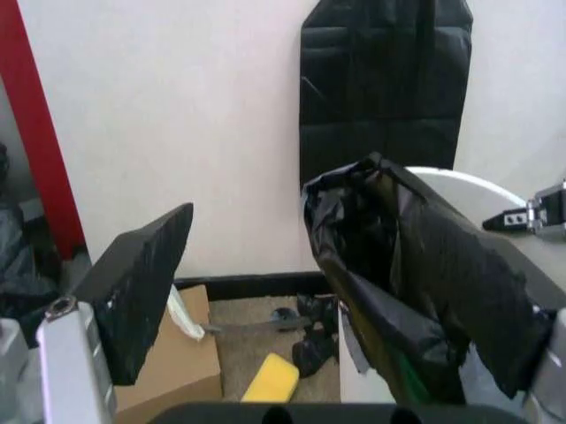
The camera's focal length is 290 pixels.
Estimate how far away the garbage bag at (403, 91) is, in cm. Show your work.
Physical span ≈ 30.9 cm
Edges: (300, 91), (465, 91)
Apparent span = 465 - 300 = 165 px
Depth = focal length * physical span / apparent span = 290 * 30.9 / 165 = 54.3 cm
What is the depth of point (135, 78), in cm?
49.9
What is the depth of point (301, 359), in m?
0.576
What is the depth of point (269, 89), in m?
0.524
